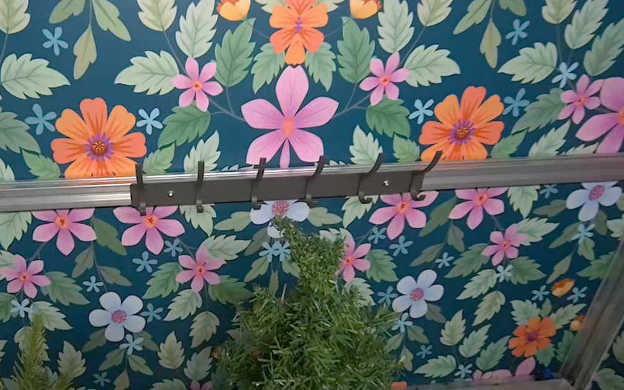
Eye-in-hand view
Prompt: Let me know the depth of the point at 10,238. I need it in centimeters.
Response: 48.7 centimeters

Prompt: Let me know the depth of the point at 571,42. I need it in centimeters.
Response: 64.6 centimeters

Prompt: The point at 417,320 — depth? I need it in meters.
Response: 0.791 meters

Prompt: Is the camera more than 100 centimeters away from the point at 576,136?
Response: No

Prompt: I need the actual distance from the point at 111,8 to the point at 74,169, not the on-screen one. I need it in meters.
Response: 0.194 meters

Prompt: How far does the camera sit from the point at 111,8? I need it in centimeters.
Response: 43.5 centimeters

